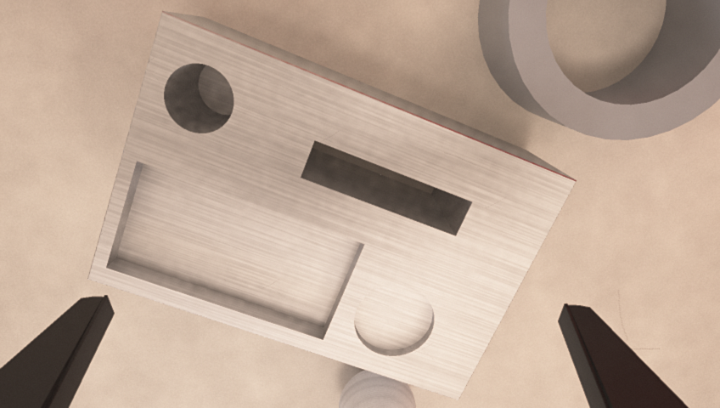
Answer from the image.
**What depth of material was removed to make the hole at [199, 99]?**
50mm

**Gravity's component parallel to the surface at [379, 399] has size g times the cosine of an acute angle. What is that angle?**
40°

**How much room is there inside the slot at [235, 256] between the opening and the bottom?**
11mm

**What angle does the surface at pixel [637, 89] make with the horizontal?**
90°

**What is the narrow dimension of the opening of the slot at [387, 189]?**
16mm

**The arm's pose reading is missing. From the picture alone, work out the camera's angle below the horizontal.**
72°

